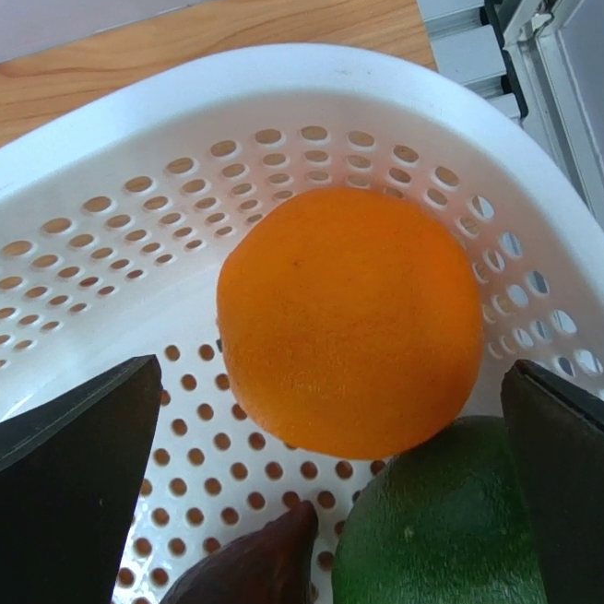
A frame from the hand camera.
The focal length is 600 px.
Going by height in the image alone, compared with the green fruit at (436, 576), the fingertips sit higher.
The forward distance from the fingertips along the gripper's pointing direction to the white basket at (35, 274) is 2.8 cm.
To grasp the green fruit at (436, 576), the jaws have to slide right.
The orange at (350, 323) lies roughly 1.8 cm from the fingertips.
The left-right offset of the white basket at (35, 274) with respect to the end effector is 8.0 cm left.
